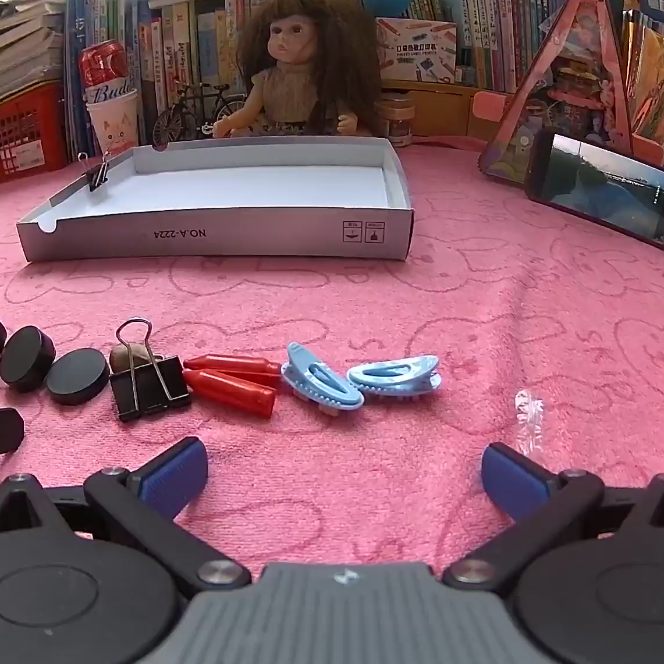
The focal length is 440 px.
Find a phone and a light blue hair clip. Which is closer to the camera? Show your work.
Phone: pixel (616, 191), depth ~ 35.5 cm
Light blue hair clip: pixel (312, 380), depth ~ 17.7 cm
Compare the depths: 17.7 < 35.5
Closer to the camera: light blue hair clip
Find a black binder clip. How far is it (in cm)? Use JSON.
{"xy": [148, 388], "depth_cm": 17.2}
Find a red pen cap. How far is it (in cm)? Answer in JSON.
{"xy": [248, 396], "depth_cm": 17.2}
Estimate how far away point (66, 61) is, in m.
0.460
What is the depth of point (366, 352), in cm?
21.2
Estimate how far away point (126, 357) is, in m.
0.177
